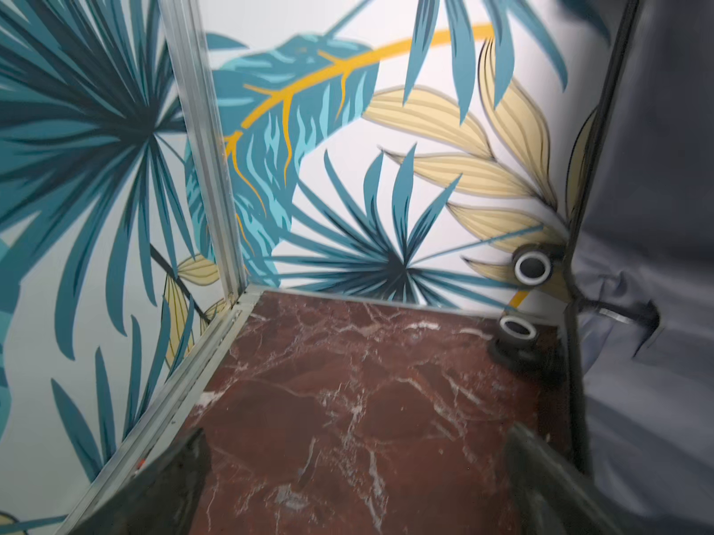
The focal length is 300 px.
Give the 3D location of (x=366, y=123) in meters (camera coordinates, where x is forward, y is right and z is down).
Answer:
(0.432, 0.014, -0.195)

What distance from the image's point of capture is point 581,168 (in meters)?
0.432

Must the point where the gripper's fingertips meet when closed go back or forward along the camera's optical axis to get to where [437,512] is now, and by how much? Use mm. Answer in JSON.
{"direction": "forward", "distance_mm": 190}

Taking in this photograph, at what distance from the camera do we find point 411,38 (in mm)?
380

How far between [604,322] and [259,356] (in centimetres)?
44.5

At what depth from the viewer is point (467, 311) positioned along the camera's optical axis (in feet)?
1.776

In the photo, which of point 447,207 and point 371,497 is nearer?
point 371,497

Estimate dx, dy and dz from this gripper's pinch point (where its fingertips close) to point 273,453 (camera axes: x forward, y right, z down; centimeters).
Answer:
(22.5, -8.9, 13.6)

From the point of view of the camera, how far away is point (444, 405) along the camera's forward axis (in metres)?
0.376

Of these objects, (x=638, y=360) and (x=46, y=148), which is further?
(x=638, y=360)

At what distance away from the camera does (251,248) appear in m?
0.552

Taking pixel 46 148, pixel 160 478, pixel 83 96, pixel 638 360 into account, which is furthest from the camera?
pixel 638 360

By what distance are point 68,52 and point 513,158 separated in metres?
0.514

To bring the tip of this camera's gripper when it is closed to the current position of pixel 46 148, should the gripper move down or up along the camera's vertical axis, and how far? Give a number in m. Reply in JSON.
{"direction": "up", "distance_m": 0.145}

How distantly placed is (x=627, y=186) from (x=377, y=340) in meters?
0.358

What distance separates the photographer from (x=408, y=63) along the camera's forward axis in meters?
0.393

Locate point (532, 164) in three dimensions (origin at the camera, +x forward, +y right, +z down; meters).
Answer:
(0.437, 0.255, -0.140)

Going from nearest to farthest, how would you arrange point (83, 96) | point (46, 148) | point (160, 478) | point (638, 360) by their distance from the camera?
point (160, 478)
point (46, 148)
point (83, 96)
point (638, 360)

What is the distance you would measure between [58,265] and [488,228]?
53.7 centimetres

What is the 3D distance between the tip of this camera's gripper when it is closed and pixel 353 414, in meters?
0.290

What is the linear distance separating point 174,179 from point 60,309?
20.4 centimetres

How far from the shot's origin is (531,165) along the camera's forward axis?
0.438 m

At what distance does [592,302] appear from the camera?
36.8cm

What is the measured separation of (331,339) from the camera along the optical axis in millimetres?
456

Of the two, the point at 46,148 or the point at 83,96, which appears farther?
the point at 83,96

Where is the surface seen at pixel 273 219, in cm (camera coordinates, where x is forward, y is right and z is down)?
(52.1, -14.6, -7.8)

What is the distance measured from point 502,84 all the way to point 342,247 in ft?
1.052
